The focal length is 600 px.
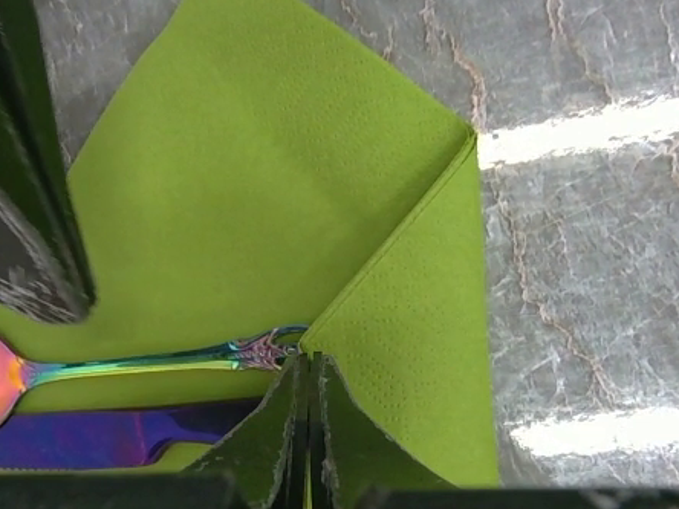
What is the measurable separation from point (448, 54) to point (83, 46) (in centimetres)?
11.8

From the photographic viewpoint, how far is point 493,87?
0.587 ft

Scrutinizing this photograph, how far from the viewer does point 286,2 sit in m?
0.19

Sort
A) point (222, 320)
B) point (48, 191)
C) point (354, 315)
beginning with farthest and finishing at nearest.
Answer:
1. point (222, 320)
2. point (354, 315)
3. point (48, 191)

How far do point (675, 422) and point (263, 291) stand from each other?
0.12 meters

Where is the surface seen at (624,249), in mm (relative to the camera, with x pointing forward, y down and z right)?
(172, -1, 81)

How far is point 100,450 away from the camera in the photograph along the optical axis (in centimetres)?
19.0

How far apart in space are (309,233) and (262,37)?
6.2cm

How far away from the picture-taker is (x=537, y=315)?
17.5 centimetres

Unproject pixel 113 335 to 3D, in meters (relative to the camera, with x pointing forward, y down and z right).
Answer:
(0.194, 0.027, -0.075)

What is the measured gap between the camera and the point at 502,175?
0.18m

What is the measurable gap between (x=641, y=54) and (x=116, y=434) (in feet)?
0.64

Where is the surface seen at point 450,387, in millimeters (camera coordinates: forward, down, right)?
(168, 38, 31)

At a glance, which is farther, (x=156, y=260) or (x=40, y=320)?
(x=156, y=260)

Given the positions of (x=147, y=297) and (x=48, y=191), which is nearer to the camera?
(x=48, y=191)

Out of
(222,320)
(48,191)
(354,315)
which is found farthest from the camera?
(222,320)

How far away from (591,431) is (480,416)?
1.29 inches

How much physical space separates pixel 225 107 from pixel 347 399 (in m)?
0.11

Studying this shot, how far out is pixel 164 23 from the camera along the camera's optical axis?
194 mm

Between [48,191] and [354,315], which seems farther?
[354,315]

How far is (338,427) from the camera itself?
0.10m

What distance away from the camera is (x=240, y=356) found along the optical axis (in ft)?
0.61

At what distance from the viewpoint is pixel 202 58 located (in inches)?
7.48
